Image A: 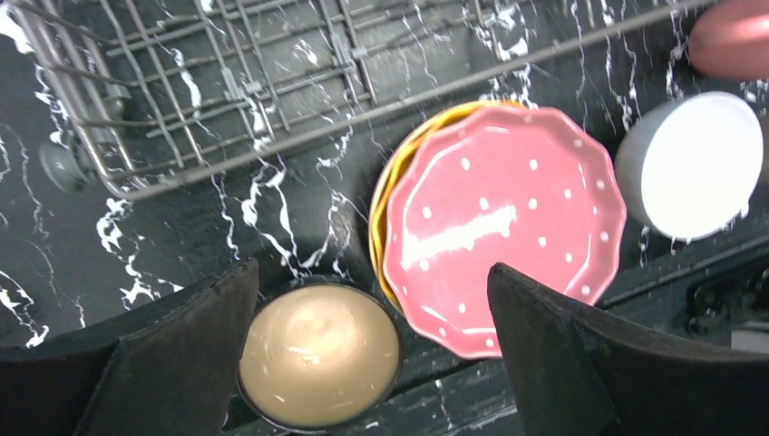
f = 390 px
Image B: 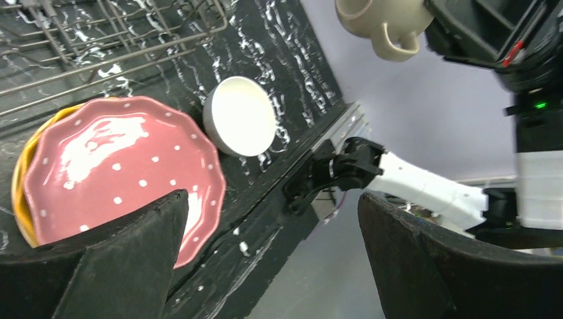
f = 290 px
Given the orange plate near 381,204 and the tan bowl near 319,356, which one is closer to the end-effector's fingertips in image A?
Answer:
The orange plate.
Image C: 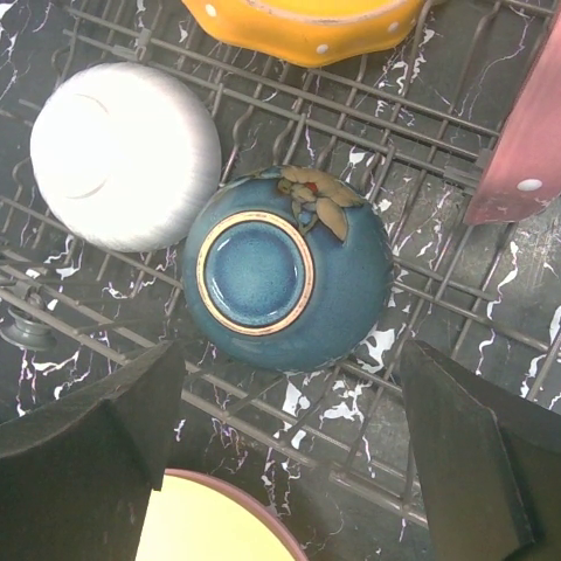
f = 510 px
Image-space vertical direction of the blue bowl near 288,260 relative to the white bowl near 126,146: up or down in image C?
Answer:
Down.
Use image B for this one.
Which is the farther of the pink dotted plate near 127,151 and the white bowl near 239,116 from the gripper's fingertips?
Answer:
The white bowl.
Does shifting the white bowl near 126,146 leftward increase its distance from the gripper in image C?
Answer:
Yes.
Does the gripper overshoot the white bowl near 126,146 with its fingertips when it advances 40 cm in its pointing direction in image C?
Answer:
Yes.
